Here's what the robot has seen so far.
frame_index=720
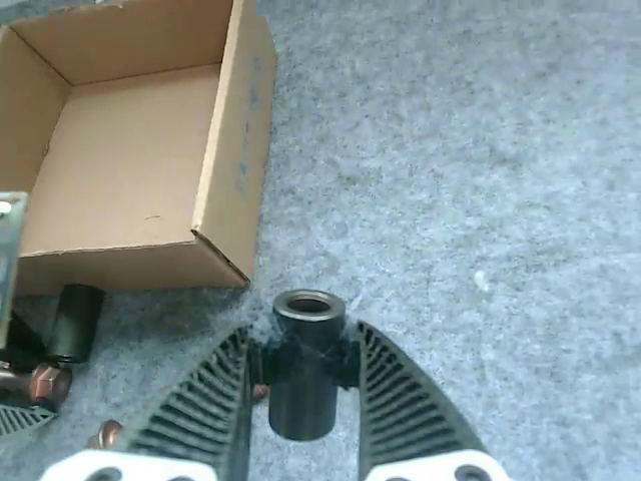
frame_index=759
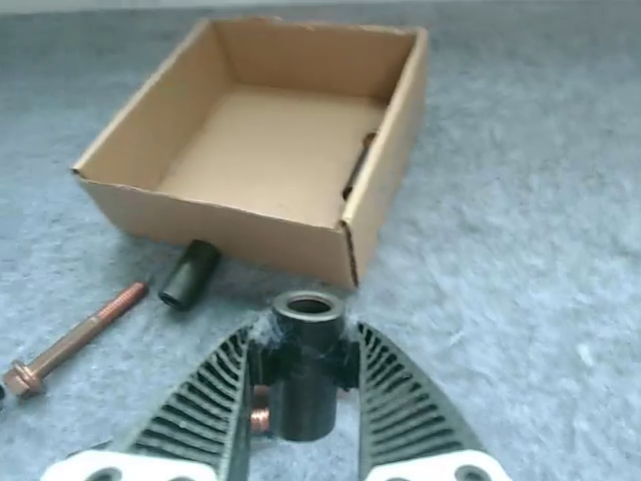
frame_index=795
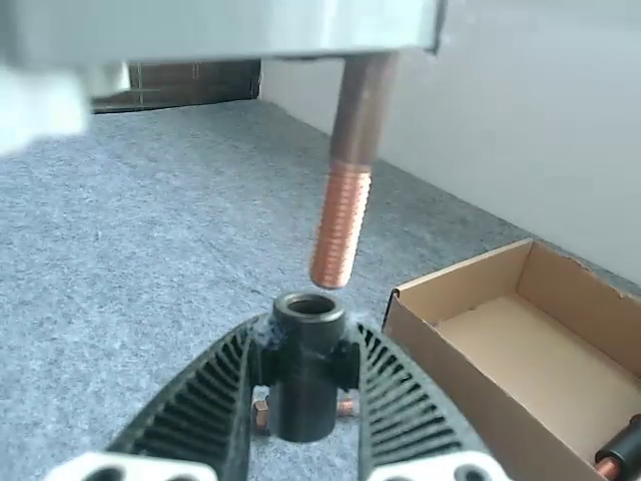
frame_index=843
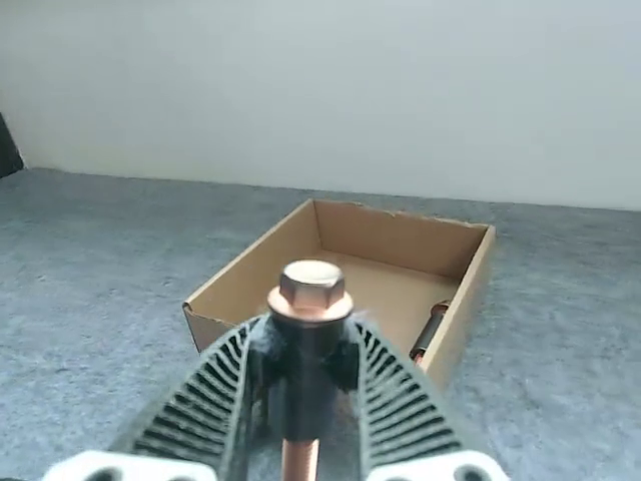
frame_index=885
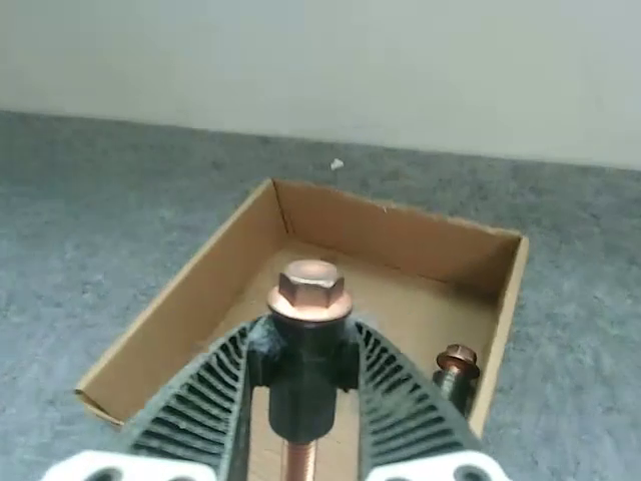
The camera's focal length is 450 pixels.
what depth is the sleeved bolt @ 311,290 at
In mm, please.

Approximately 105 mm

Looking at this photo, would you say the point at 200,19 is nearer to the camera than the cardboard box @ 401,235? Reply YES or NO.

NO

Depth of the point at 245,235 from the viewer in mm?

Approximately 260 mm

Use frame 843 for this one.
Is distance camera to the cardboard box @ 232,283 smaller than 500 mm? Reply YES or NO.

YES

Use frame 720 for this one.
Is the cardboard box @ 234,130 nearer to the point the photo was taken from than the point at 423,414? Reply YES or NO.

NO

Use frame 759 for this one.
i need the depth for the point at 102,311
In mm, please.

Approximately 232 mm

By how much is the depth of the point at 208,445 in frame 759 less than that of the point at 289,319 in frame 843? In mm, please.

25 mm

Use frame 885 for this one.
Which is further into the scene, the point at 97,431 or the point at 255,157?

The point at 255,157

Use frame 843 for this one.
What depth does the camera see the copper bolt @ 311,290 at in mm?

Approximately 104 mm

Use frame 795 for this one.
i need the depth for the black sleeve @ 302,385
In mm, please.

Approximately 111 mm

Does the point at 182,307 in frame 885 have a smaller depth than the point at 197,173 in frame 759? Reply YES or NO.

YES

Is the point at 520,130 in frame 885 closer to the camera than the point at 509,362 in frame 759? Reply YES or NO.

NO

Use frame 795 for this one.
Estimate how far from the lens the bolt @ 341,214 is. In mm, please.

Approximately 101 mm

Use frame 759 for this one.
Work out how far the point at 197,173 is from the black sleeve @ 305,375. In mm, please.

Approximately 214 mm

